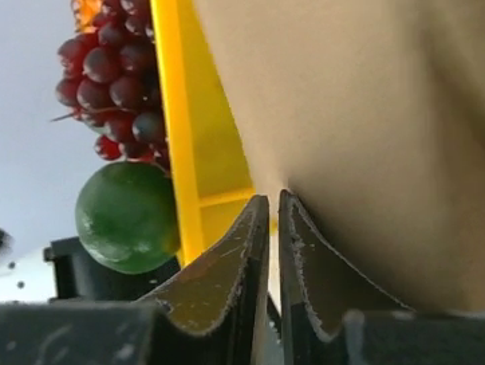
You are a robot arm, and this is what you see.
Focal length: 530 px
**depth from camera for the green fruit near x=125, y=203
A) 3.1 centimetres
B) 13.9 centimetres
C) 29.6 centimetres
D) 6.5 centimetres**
C)

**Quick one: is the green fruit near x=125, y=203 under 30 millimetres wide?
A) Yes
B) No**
B)

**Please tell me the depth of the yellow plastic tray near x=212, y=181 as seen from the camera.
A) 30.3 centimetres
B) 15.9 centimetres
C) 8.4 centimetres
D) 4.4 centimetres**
A)

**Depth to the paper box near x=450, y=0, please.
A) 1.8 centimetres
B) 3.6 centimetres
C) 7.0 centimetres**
C)

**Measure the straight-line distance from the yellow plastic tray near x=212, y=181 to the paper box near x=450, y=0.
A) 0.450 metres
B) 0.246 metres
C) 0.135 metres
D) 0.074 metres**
B)

